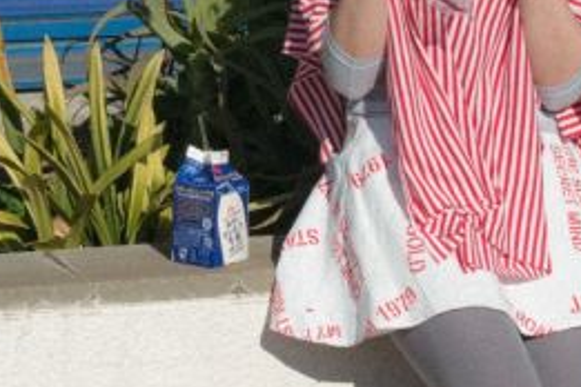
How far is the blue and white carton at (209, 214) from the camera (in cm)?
380.1
